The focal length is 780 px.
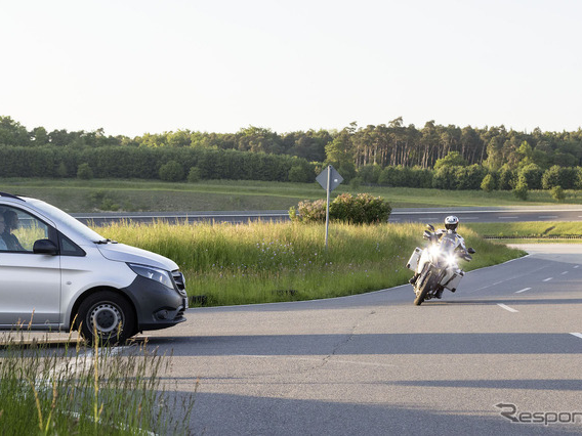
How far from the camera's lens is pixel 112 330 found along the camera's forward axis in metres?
9.17

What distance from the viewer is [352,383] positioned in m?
7.46

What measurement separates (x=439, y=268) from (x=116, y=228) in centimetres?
1216

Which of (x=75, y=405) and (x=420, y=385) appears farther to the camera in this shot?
(x=420, y=385)

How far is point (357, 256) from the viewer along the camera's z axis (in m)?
25.3

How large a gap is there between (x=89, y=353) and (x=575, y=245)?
1647 inches

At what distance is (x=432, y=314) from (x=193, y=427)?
8321 mm

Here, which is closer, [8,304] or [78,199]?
[8,304]

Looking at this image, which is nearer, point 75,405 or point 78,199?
point 75,405

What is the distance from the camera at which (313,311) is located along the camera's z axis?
14278mm

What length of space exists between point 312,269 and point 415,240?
11971 mm

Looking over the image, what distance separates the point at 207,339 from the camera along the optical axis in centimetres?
1051

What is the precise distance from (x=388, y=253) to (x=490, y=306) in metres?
12.5

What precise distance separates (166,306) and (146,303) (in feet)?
0.90

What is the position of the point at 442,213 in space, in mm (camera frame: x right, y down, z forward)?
(12215, -372, 63109)

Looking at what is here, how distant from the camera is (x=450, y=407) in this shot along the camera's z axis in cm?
641

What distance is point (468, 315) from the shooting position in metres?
13.3

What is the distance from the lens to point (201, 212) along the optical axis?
5822cm

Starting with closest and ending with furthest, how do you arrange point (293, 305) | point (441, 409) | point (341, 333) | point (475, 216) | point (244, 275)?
point (441, 409) → point (341, 333) → point (293, 305) → point (244, 275) → point (475, 216)

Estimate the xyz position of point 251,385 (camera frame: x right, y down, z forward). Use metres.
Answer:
(-0.37, 1.57, 7.33)

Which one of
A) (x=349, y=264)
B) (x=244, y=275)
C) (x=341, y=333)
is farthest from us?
(x=349, y=264)

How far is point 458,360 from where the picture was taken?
8.67 meters

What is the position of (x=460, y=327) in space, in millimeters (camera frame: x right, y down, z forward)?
(2547, 1639, 11727)
